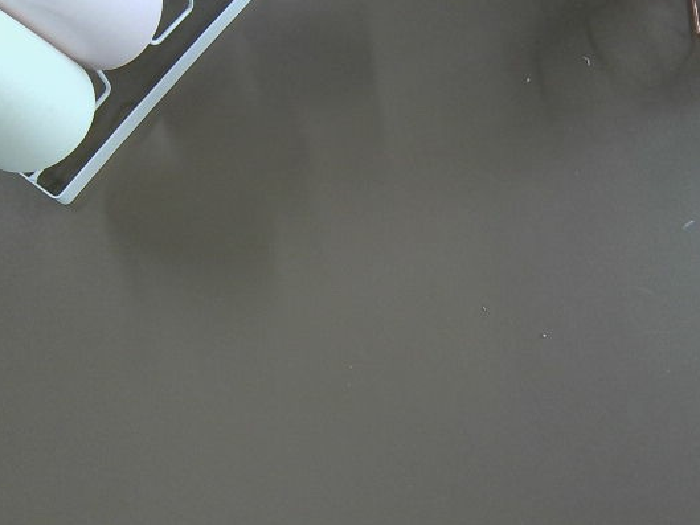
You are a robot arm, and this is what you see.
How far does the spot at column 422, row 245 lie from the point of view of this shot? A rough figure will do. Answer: 41cm
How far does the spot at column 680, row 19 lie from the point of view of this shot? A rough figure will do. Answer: 44cm
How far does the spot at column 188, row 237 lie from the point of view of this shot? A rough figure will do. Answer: 42cm
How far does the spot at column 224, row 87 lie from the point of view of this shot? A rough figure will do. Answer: 45cm
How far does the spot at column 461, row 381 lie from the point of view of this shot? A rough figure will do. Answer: 39cm
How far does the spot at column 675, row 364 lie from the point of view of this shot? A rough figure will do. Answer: 39cm
